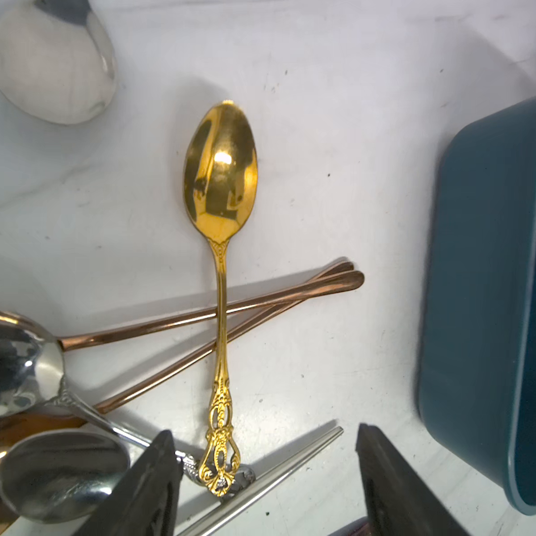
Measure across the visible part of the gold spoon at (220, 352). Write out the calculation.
Actual size ≈ 17.1 cm
Endpoints: (220, 102), (220, 496)
Apparent size = 496 - 102 = 394 px
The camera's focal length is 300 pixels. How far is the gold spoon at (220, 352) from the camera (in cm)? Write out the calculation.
Distance = focal length · actual size / apparent size = 300 · 17.1 / 394 = 13.0 cm
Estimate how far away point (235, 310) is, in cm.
14.9
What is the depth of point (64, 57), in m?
0.111
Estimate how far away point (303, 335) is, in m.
0.173
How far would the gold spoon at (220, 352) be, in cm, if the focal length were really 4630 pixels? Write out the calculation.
Distance = focal length · actual size / apparent size = 4630 · 17.1 / 394 = 200.9 cm
